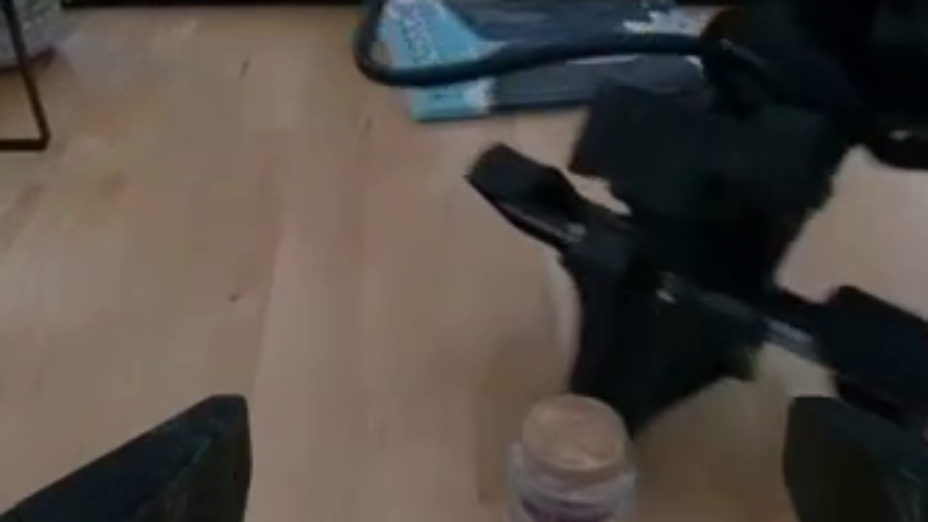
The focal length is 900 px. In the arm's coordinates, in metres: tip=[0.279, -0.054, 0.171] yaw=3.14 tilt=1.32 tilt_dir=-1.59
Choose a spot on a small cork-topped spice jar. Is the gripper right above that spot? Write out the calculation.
Small cork-topped spice jar: pixel (573, 481)
Where the gripper would land: below the image
Gap right in the image: about 0.032 m
Gap up in the image: about 0.098 m
Image right, in the arm's axes = (cos(yaw), sin(yaw)) = (cos(3.14), sin(3.14)) = (-1.000, 0.002)
Image up, in the arm's axes = (-sin(yaw), cos(yaw)) = (-0.002, -1.000)
Move = gap right * image right + gap up * image up = 0.032 * (-1.000, 0.002) + 0.098 * (-0.002, -1.000) = (-0.032, -0.098) m
New position = tip + move = (0.279, -0.054) + (-0.032, -0.098) = (0.247, -0.152) m
Length of the move = sqrt((-0.032)^2 + (-0.098)^2) = 0.103 m
Lined up (within 0.02 m)? 0.103 >= 0.02, so no
